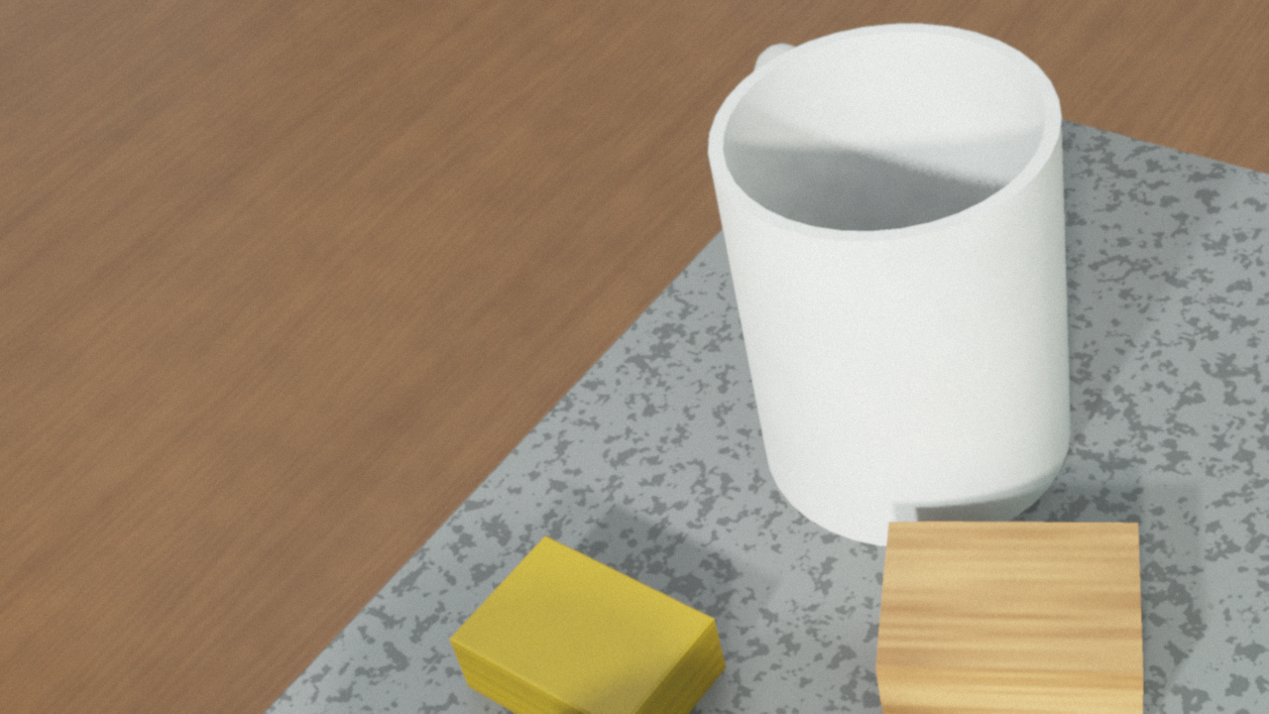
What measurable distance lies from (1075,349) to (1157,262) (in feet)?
0.124

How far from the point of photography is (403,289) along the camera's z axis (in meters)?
1.808

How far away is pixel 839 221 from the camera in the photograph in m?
0.452

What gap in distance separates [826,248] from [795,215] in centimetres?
7.2

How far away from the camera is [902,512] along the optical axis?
423mm

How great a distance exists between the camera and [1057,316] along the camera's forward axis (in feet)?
1.341

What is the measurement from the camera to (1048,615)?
385 mm

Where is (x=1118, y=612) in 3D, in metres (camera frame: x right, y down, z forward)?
(0.098, 0.052, 0.382)

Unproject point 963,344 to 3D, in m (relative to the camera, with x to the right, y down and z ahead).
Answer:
(0.068, -0.003, 0.389)

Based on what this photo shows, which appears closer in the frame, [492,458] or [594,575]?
[594,575]

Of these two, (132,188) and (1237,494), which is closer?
(1237,494)

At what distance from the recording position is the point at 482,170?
1922 mm

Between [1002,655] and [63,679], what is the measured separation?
128.5cm

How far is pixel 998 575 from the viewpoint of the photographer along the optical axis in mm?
394

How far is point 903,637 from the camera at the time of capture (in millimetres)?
387

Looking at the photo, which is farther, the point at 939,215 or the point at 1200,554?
the point at 939,215

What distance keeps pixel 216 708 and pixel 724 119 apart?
1.175 metres

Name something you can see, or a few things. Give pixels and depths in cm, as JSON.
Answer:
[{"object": "block", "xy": [1010, 619], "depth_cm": 38.6}]
